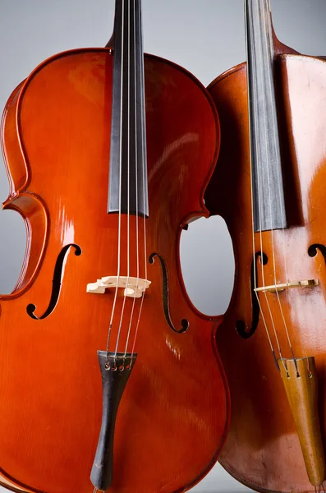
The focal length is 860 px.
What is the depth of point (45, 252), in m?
1.323
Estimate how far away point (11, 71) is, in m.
1.950
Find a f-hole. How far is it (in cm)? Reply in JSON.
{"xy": [253, 299], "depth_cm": 149.4}
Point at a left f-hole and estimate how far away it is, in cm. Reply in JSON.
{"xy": [54, 283], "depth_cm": 131.1}
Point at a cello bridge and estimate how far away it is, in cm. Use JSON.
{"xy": [120, 282], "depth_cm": 133.0}
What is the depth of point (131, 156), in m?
1.429
